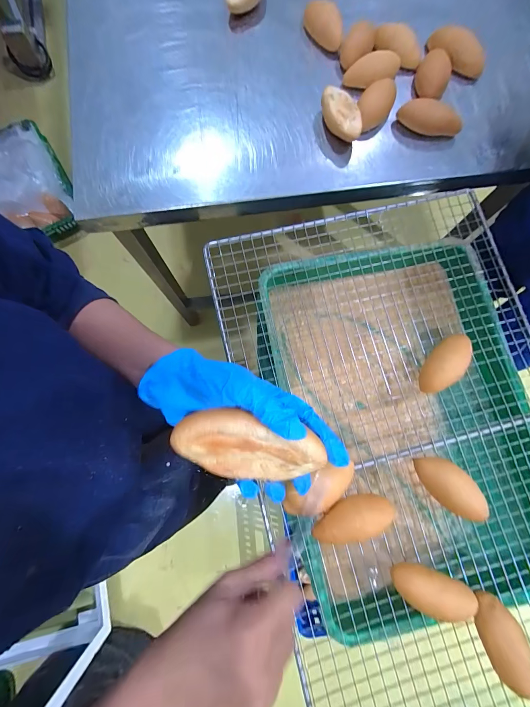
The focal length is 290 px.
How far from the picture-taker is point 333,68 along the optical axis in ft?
1.95

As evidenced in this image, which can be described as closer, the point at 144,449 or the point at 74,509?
the point at 74,509

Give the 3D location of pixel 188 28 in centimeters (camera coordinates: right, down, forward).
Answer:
(-16.3, -69.5, 62.5)

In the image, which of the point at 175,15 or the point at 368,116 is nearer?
the point at 368,116

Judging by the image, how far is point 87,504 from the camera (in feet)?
0.75

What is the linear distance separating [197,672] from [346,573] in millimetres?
401

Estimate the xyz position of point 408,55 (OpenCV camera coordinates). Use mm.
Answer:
(285, -590, 579)

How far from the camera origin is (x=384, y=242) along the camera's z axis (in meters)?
0.55

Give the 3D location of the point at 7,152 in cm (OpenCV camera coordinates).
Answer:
(-114.1, -89.1, 129.6)

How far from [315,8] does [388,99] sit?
0.22 meters

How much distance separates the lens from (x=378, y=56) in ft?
1.83

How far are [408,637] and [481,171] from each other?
79.2 cm

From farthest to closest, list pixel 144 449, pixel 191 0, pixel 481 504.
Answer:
1. pixel 191 0
2. pixel 481 504
3. pixel 144 449

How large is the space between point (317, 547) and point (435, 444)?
0.25 m

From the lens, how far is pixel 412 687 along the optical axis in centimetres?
40.9

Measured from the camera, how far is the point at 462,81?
1.958 ft

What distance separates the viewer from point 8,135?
1.31 meters

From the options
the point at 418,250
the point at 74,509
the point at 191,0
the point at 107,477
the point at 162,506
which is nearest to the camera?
the point at 74,509

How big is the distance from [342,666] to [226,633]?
364 mm

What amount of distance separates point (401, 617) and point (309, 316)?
504 mm

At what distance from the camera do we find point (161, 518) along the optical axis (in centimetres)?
39.4

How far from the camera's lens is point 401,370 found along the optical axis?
1.859 ft

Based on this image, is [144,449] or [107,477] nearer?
[107,477]
